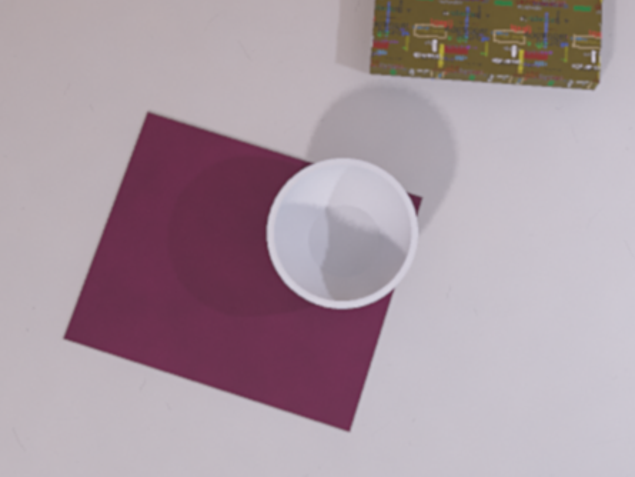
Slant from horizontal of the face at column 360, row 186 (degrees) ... 60
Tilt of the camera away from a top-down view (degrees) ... 8
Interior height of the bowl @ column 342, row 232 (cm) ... 5
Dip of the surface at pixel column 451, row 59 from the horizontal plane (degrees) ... 0
